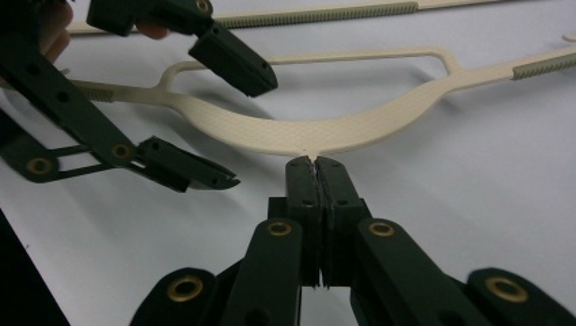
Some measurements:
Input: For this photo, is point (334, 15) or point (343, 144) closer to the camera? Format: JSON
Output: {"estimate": "point (343, 144)"}
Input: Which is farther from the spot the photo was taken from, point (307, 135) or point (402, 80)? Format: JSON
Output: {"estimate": "point (402, 80)"}
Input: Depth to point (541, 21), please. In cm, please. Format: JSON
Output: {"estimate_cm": 17.5}
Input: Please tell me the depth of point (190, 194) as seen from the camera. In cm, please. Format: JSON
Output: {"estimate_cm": 15.3}
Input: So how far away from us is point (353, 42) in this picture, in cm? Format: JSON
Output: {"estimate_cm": 18.2}
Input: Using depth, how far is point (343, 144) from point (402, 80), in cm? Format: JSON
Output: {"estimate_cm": 8.2}
